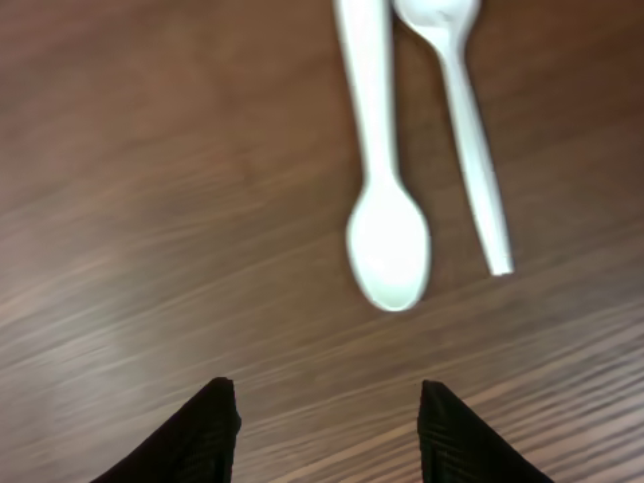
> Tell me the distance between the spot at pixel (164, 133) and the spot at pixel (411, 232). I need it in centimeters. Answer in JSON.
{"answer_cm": 12.5}
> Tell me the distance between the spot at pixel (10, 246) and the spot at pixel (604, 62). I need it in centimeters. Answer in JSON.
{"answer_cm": 29.2}
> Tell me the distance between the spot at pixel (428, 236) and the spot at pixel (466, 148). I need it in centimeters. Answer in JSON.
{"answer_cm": 4.3}
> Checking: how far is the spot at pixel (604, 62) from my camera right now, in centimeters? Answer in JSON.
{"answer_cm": 19.1}
